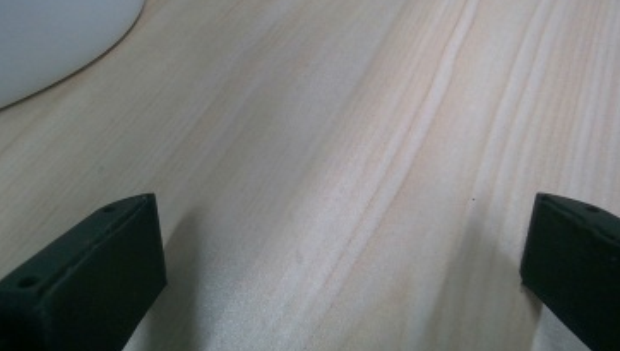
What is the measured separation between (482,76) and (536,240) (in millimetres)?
77

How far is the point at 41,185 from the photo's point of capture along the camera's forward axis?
10.9cm

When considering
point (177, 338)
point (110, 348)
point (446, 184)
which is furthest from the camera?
point (446, 184)

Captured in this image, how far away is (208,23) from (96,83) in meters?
0.046

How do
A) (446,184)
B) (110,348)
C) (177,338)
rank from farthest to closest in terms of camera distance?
(446,184) → (177,338) → (110,348)

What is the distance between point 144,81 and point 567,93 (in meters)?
0.147

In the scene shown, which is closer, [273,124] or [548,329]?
[548,329]

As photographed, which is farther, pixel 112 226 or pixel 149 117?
pixel 149 117

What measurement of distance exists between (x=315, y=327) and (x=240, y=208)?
39mm

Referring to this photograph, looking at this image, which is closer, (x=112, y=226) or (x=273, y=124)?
(x=112, y=226)

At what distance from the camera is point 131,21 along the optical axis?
5.34 inches

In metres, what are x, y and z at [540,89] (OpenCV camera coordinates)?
(0.080, -0.030, 0.131)

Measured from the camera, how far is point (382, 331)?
0.302 feet

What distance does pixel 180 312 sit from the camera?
93mm

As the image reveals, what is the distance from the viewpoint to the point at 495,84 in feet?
0.430

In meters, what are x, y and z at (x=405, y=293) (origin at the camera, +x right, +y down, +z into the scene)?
(0.025, 0.031, 0.097)

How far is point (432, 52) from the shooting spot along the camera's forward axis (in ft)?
0.453

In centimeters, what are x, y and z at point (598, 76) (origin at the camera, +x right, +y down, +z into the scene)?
(10.3, -3.6, 13.4)

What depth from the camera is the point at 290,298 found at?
0.312 feet

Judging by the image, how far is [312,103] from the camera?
12.5 cm

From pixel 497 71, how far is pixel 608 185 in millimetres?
51

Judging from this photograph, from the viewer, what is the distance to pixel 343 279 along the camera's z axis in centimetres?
9.8

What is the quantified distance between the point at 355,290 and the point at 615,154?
95 millimetres
